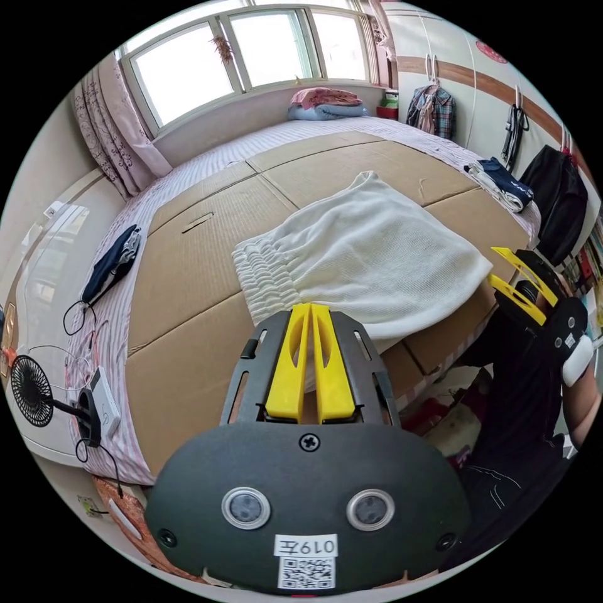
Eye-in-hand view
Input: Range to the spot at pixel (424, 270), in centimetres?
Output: 27.0
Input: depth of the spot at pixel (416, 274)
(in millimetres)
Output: 271
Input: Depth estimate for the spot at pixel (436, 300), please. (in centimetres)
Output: 24.6
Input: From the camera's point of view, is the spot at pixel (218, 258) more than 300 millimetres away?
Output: yes
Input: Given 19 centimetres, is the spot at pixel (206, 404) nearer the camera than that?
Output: no
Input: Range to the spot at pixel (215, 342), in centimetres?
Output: 32.4
